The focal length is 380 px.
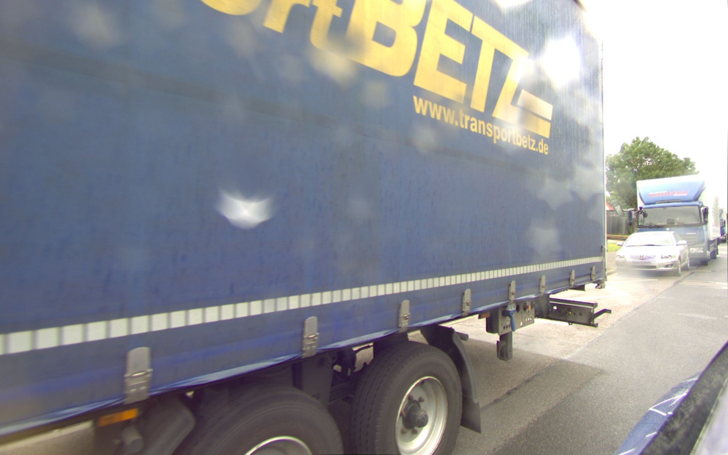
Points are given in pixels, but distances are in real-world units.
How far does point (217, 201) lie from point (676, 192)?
20.3m

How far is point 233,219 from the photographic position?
121 cm

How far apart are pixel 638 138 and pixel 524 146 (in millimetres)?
48340

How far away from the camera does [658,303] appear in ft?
24.4

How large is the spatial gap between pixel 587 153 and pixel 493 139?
1756mm

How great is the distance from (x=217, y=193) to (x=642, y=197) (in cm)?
2154

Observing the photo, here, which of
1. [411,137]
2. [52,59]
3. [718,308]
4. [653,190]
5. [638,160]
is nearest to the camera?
[52,59]

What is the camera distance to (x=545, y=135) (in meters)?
3.04

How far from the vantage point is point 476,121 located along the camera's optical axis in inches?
93.4

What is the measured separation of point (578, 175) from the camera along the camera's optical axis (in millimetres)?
3508

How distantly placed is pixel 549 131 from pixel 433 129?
1542 millimetres

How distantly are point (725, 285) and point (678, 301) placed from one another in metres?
3.67

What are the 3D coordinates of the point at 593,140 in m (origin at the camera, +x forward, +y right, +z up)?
(3.79, 2.36, 0.80)

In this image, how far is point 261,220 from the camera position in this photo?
1.23m

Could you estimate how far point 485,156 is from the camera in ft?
8.03

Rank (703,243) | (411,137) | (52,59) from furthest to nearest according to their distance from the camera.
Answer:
(703,243) → (411,137) → (52,59)

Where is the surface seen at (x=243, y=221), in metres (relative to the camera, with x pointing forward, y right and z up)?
(1.23, -0.38, 0.01)

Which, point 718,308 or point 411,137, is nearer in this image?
point 411,137

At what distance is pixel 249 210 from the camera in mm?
1246

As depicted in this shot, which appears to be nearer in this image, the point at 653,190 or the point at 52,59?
the point at 52,59

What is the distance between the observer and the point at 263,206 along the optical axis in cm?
125

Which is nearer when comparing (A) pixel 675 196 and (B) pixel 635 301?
(B) pixel 635 301

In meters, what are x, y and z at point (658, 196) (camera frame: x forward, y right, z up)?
(16.31, 12.96, 1.10)
